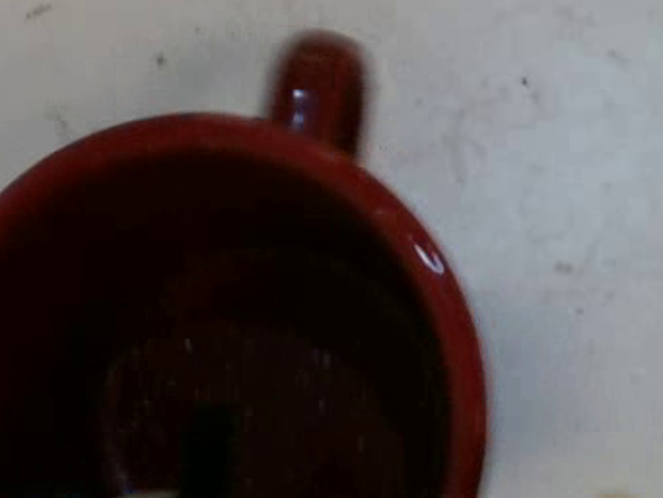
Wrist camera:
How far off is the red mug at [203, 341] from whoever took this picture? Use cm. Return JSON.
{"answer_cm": 25.2}
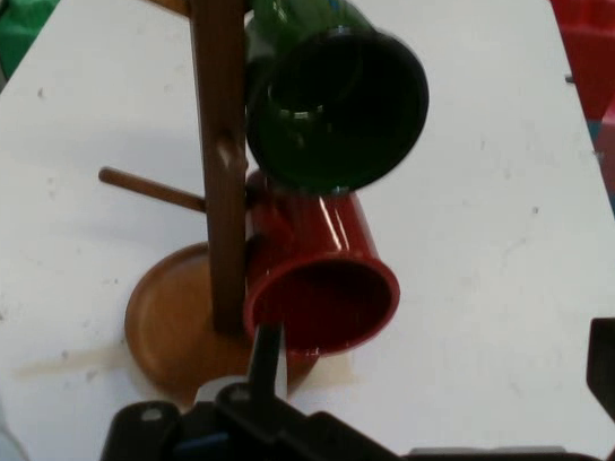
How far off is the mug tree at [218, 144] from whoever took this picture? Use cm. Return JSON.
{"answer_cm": 34.4}
